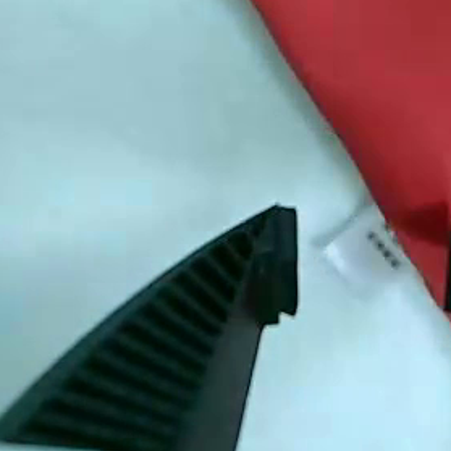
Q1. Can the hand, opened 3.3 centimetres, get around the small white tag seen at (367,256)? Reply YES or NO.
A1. YES

